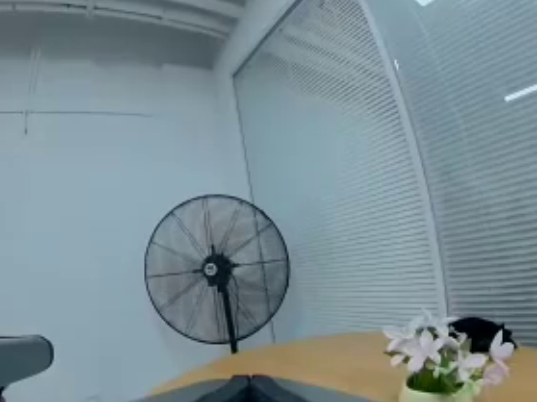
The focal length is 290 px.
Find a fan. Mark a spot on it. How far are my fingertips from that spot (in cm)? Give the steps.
Where the fingertips would meet: pixel (229, 366), depth ~ 10.7 cm
Fan: pixel (216, 254), depth ~ 151.4 cm
Ahead = object depth - fingertip depth = 151.4 - 10.7 = 140.7 cm
Right of the fingertips ~ -15.5 cm
Down from the fingertips ~ 7.9 cm
Straight-line distance = sqrt(ahead**2 + right**2 + down**2) = sqrt(140.7**2 + (-15.5)**2 + 7.9**2) = 141.8 cm
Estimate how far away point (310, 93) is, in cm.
135.6
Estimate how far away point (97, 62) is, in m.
1.74
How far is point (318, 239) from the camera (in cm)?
138.8
